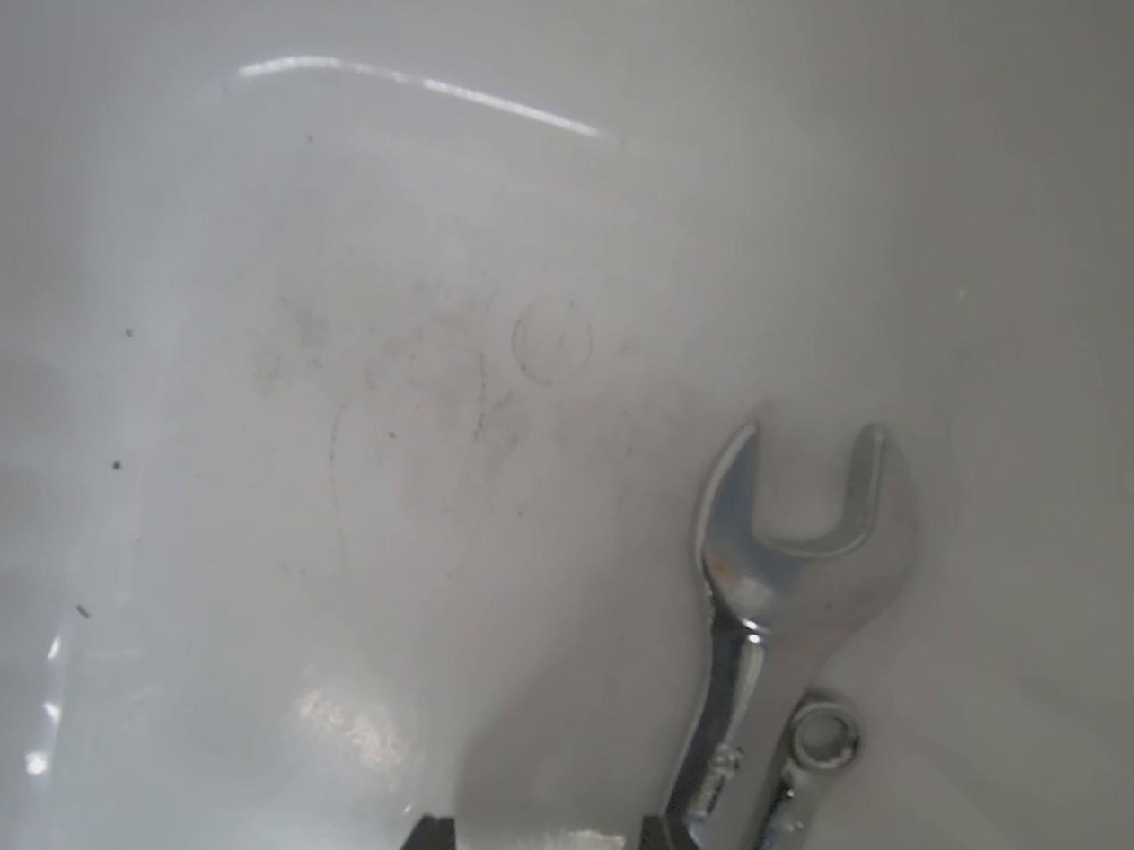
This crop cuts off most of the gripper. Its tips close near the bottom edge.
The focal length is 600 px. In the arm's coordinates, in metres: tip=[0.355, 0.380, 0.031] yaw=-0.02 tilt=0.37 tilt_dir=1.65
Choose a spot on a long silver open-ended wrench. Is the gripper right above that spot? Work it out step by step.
Long silver open-ended wrench: at (788, 598)
Going straight down, the gripper lands at: (559, 797)
Gap right in the picture ≈ 0.037 m
Gap up in the picture ≈ 0.033 m
Picture right, in the arm's axes = (cos(yaw), sin(yaw)) = (cos(-0.02), sin(-0.02)) = (1.000, -0.020)
Picture up, in the arm's axes = (-sin(yaw), cos(yaw)) = (0.020, 1.000)
Move = gap right × picture right + gap up × picture up = 0.037 × (1.000, -0.020) + 0.033 × (0.020, 1.000) = (0.038, 0.032) m
Goal = tip + move = (0.355, 0.380) + (0.038, 0.032) = (0.393, 0.412) m
Distance to move = √(0.038² + 0.032²) = 0.050 m
Lined up (within 0.02 m)? 0.050 ≥ 0.02, so no
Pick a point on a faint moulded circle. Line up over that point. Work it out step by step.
Faint moulded circle: at (552, 340)
Going straight down, the gripper lands at: (559, 797)
Gap right in the picture ≈ -0.001 m
Gap up in the picture ≈ 0.070 m
Picture right, in the arm's axes = (cos(yaw), sin(yaw)) = (cos(-0.02), sin(-0.02)) = (1.000, -0.020)
Picture up, in the arm's axes = (-sin(yaw), cos(yaw)) = (0.020, 1.000)
Move = gap right × picture right + gap up × picture up = -0.001 × (1.000, -0.020) + 0.070 × (0.020, 1.000) = (0.000, 0.070) m
Goal = tip + move = (0.355, 0.380) + (0.000, 0.070) = (0.355, 0.450) m
Distance to move = √(0.000² + 0.070²) = 0.070 m
Lined up to begin with (within 0.02 m)? 0.070 ≥ 0.02, so no
